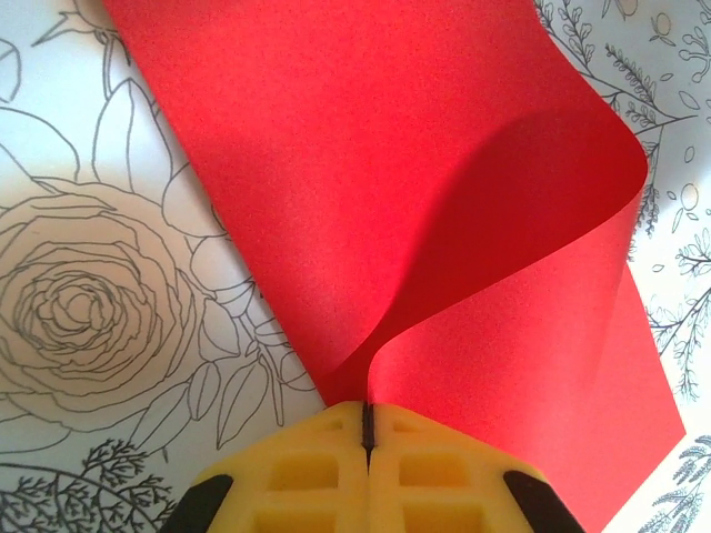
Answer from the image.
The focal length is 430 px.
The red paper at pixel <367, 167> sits 3.7 inches from the camera.
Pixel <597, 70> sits 4.8 inches from the camera.
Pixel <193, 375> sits 3.2 inches from the camera.
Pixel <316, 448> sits 2.8 inches from the camera.
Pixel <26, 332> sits 2.8 inches from the camera.
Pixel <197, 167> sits 3.2 inches from the camera.
